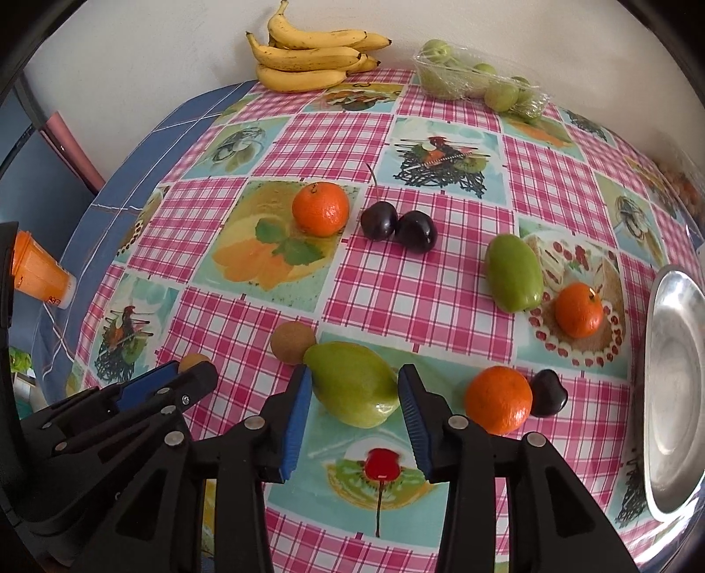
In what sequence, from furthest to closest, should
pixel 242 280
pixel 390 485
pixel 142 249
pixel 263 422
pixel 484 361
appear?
pixel 142 249 → pixel 242 280 → pixel 484 361 → pixel 390 485 → pixel 263 422

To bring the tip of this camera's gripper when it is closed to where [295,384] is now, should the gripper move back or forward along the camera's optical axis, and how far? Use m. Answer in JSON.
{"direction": "back", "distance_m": 0.029}

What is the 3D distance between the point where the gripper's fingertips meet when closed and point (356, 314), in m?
0.05

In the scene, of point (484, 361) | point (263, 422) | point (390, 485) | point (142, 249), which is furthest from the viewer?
point (142, 249)

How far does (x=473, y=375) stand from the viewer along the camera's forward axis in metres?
0.14

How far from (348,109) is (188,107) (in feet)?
1.49

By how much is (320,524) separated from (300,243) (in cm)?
19.0

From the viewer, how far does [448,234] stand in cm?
18.2

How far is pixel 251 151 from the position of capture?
0.858ft

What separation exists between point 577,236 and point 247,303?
10.78 inches

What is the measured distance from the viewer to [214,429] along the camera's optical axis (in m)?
0.15

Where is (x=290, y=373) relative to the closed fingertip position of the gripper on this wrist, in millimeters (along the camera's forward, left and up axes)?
(28, 38, -6)

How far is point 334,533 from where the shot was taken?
0.371 ft

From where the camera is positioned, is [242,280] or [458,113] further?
[458,113]

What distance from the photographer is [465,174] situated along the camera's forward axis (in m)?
0.20

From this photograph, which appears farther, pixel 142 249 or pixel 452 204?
pixel 142 249

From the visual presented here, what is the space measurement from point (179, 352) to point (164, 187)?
241 mm

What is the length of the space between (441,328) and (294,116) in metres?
0.30

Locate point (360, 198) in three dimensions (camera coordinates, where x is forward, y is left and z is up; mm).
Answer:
(206, -7, 84)

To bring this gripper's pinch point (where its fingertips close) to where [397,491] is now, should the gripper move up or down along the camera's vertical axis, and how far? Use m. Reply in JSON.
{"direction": "down", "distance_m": 0.068}

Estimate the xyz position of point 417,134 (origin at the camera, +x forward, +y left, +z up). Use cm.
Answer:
(23.2, -6.8, 17.2)

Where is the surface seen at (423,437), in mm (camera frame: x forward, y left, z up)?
(76, -23, -42)

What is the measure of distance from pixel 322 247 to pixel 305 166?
10.2cm

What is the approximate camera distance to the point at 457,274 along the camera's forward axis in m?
0.17

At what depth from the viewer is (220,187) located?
0.787ft

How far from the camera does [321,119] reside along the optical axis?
0.866ft

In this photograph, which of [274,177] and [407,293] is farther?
[274,177]
